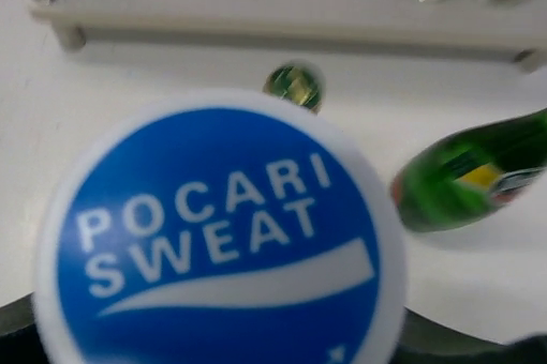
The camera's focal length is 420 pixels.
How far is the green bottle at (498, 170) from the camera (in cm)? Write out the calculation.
Real size ≈ 5.2 cm
Opposite edges: (482, 127), (510, 201)
Apparent size = sqrt((510 - 482)^2 + (201 - 127)^2) = 79 px
Depth = focal length * real size / apparent size = 420 * 5.2 / 79 = 27.6 cm
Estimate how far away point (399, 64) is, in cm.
42.0
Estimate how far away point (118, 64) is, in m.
0.393
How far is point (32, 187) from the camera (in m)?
0.357
